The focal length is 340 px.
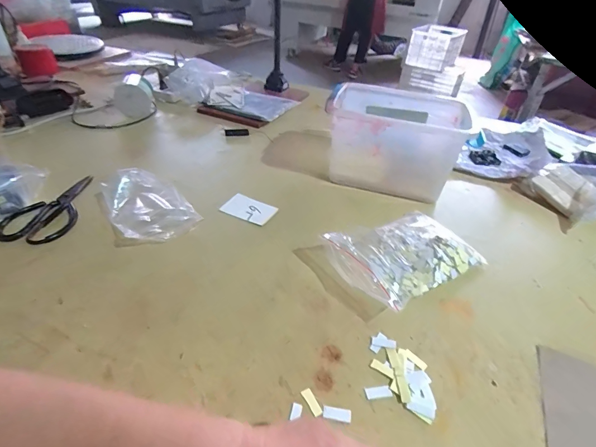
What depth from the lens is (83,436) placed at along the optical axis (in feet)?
0.776

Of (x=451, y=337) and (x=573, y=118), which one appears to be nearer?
(x=451, y=337)

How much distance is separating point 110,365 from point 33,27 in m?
1.526

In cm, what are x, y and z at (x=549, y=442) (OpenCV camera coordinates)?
(25.4, 22.2, 34.3)

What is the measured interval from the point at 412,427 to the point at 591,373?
239mm

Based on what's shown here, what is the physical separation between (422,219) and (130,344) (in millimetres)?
464

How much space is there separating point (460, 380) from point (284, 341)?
207 mm

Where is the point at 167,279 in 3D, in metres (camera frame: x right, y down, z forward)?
(-0.177, 0.076, 0.458)

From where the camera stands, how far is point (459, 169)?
2.511 ft

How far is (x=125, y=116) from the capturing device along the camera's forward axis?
92.0 centimetres

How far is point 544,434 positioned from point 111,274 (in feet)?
1.755

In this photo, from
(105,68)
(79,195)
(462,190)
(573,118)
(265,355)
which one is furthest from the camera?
(573,118)

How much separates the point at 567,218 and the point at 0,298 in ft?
3.012

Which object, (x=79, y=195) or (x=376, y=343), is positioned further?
(x=79, y=195)

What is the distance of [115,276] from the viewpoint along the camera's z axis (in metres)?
0.453

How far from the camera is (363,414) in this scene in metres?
0.353

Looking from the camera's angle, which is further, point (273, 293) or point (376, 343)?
point (273, 293)

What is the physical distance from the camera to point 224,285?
1.495 ft

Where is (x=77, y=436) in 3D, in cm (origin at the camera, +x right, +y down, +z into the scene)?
(-15.4, 14.9, 23.7)

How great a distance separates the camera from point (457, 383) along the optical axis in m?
0.386

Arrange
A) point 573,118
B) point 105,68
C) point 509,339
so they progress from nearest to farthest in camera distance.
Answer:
point 509,339, point 105,68, point 573,118

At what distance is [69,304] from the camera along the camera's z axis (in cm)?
41.5

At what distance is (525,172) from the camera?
2.344 ft
